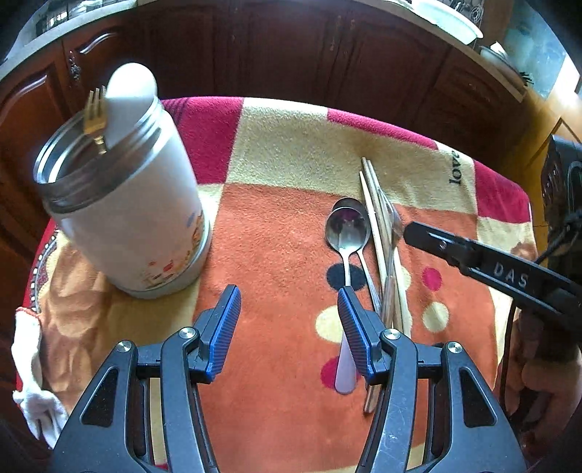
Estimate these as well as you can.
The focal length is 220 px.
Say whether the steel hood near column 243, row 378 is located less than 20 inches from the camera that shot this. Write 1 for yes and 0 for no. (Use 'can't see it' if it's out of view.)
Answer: can't see it
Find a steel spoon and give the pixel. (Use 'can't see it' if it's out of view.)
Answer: column 345, row 233
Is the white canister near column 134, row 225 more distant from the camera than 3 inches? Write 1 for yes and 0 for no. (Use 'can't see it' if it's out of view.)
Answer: 1
